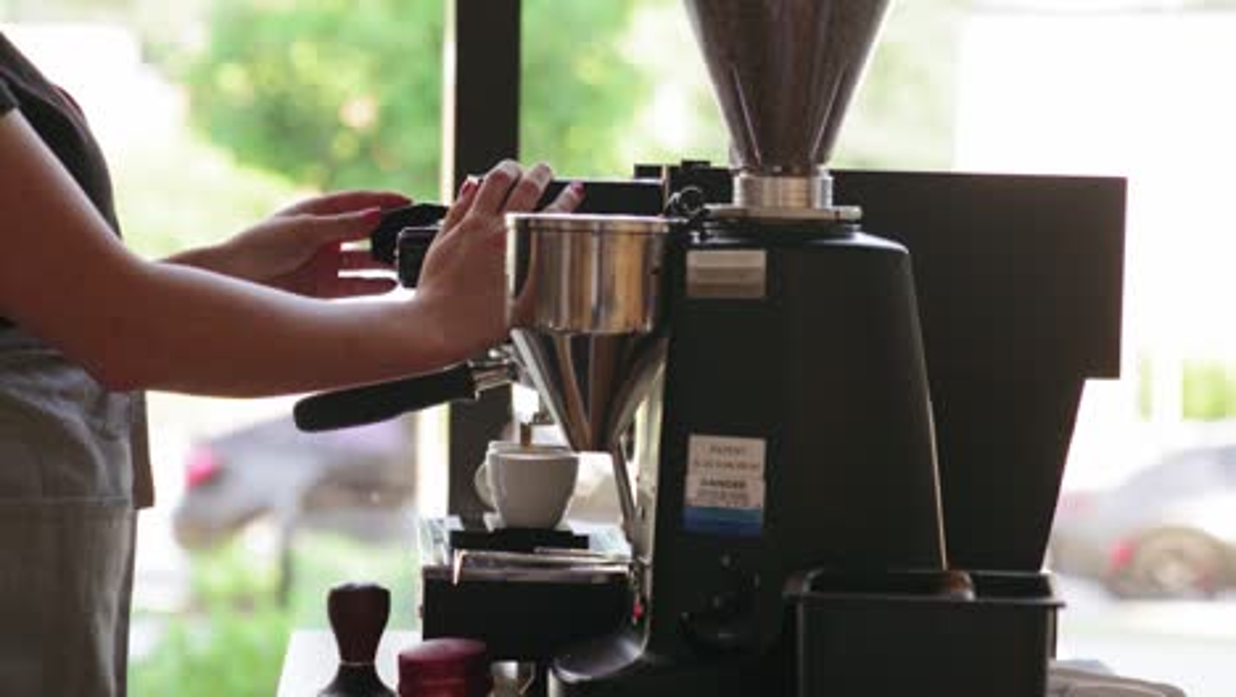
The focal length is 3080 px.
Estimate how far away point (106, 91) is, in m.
3.708
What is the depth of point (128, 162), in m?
3.722
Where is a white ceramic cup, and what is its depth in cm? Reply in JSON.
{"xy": [526, 484], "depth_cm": 249.7}
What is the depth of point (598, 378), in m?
2.178
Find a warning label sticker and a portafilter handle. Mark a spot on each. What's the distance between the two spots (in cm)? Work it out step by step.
Warning label sticker: at (724, 484), depth ~ 212.1 cm
Portafilter handle: at (402, 394), depth ~ 228.2 cm
Difference in the image plane ~ 24.1 cm
Depth difference = 228.2 - 212.1 = 16.1 cm
Total distance = sqrt(difference in the image plane**2 + depth difference**2) = sqrt(24.1**2 + 16.1**2) = 29.0 cm
